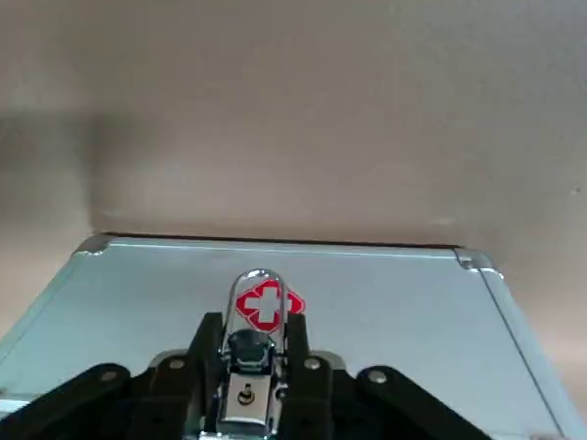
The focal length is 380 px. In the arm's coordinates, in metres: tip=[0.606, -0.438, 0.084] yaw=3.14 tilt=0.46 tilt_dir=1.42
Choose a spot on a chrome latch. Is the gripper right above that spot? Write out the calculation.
Chrome latch: pixel (246, 374)
Spot straight below the gripper: (256, 333)
Error right in the image ≈ -0.001 m
Error up in the image ≈ -0.001 m
Image right, in the arm's axes = (cos(yaw), sin(yaw)) = (cos(3.14), sin(3.14)) = (-1.000, 0.002)
Image up, in the arm's axes = (-sin(yaw), cos(yaw)) = (-0.002, -1.000)
Move = error right × image right + error up × image up = -0.001 × (-1.000, 0.002) + (-0.001) × (-0.002, -1.000) = (0.001, 0.001) m
Goal = tip + move = (0.606, -0.438) + (0.001, 0.001) = (0.607, -0.437) m
Length of the move = √(0.001² + 0.001²) = 0.001 m
Lined up (within 0.02 m)? 0.001 < 0.02, so yes
